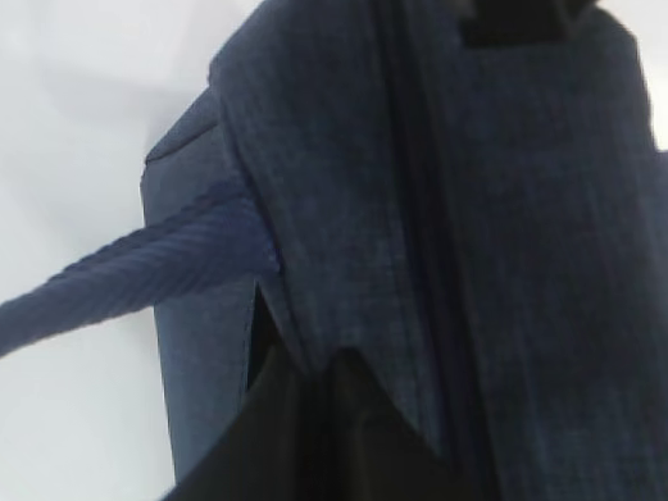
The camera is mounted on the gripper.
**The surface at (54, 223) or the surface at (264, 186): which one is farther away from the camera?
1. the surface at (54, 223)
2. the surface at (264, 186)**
1

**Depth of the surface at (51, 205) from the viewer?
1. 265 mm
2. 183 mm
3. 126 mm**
1

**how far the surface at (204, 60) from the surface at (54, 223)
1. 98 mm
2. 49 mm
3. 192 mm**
1

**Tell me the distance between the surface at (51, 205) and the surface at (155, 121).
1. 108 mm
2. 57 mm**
2

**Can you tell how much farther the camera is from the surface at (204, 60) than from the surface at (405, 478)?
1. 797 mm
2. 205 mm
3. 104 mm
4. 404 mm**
2

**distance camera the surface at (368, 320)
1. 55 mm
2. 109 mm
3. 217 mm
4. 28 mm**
2

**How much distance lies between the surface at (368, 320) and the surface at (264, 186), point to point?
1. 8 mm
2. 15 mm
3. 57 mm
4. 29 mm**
4

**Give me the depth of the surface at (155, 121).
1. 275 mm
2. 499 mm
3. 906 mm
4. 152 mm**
1

